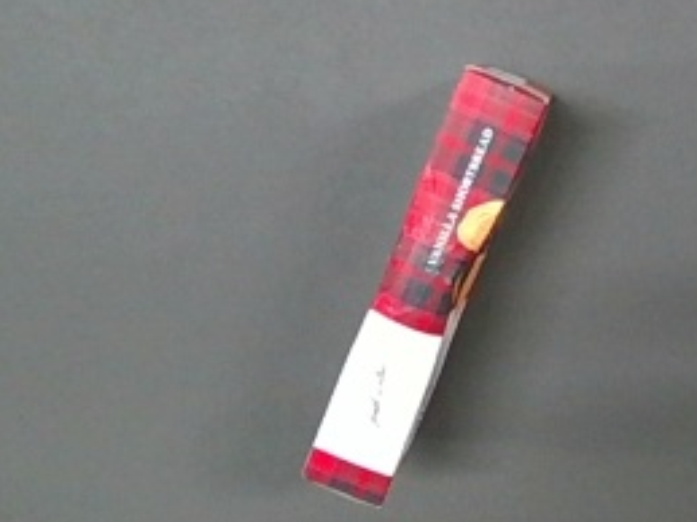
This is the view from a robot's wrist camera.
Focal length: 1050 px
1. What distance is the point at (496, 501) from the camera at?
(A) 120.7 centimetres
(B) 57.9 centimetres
B
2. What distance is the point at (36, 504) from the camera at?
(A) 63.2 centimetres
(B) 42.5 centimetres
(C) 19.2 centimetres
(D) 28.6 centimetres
A
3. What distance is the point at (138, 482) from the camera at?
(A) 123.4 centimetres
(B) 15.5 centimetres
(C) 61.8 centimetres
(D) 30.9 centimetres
C
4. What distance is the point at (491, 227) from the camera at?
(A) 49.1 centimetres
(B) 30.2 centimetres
A
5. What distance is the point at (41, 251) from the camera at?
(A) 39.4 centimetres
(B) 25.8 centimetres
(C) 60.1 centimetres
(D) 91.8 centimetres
C
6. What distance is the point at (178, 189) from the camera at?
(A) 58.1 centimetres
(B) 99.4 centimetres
A
